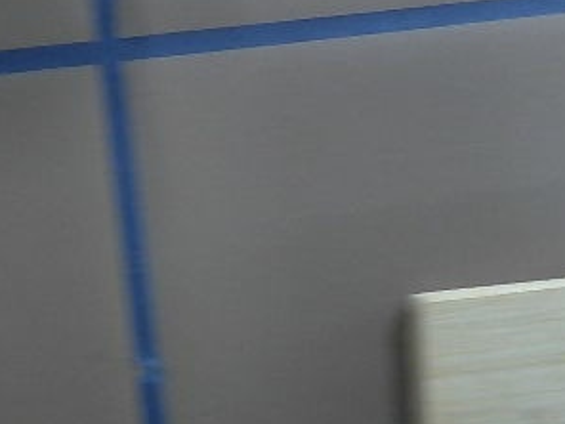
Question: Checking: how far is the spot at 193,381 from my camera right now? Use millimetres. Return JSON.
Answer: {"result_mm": 383}

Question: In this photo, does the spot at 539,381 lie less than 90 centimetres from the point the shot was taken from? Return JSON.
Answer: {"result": true}

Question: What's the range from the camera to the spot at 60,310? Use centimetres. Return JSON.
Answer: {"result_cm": 37.4}

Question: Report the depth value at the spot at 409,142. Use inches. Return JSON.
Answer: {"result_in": 15.7}

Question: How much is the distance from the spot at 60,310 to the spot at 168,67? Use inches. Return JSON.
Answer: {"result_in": 4.4}

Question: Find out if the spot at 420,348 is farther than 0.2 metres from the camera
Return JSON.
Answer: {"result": true}

